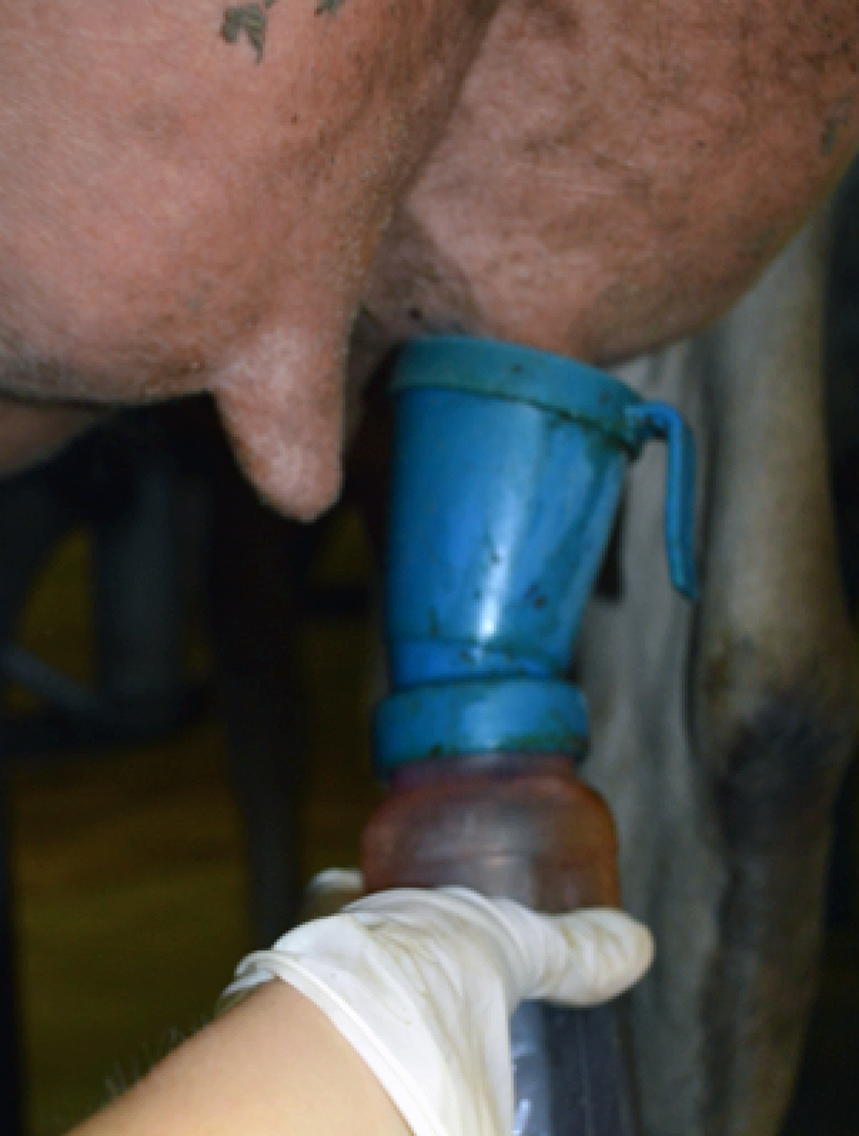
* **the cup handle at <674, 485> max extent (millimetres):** 57
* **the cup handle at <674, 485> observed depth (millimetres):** 656
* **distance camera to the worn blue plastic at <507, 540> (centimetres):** 60.7
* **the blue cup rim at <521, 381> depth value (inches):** 23.9
